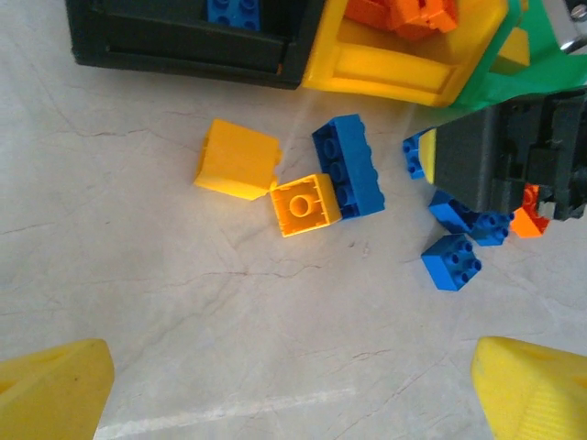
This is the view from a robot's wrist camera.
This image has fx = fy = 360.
If you scanned the image starting at its right edge, which would you reach last, the blue brick at (343, 150) or the yellow brick at (239, 156)?
Answer: The yellow brick
If the blue brick at (343, 150) drifted to the right in the image, would it gain clearance from the yellow brick at (239, 156)?
Answer: Yes
